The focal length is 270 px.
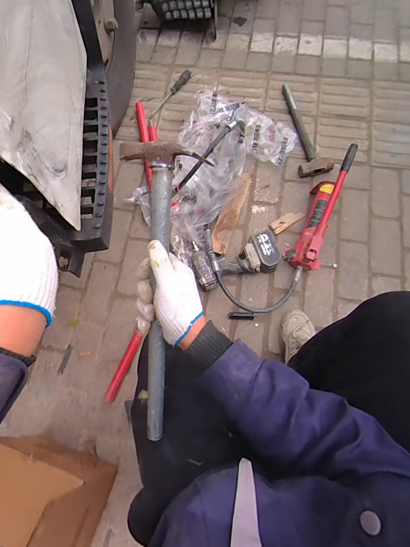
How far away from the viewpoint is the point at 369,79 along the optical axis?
1133 mm

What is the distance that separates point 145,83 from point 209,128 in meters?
0.433

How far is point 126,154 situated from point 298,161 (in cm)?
80.2

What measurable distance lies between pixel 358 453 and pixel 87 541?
0.689m

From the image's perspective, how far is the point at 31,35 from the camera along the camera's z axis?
334 millimetres

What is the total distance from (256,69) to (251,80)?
2.24 inches

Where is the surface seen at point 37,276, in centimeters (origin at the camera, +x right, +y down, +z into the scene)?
(-14.2, 0.3, 23.1)

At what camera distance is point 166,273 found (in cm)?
35.9

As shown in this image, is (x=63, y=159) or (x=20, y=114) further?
(x=63, y=159)

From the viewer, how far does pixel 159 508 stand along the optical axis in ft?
1.450

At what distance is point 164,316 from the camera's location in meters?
0.359

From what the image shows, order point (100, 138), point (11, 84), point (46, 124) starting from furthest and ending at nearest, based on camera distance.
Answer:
point (100, 138) → point (46, 124) → point (11, 84)

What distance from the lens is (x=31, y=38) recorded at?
0.331 metres

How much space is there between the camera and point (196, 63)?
1.154 m

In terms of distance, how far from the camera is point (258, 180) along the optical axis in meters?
0.976

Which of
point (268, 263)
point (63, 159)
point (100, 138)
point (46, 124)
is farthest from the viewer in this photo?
point (268, 263)

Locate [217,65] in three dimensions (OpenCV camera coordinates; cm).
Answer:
(5.4, -87.1, 115.0)

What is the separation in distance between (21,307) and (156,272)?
6.65 inches

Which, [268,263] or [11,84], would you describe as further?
[268,263]

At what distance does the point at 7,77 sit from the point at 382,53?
1455 millimetres

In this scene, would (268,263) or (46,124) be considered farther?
(268,263)

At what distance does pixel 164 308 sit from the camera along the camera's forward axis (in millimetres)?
356

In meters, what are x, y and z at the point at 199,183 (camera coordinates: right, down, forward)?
(-0.020, -0.300, 0.913)
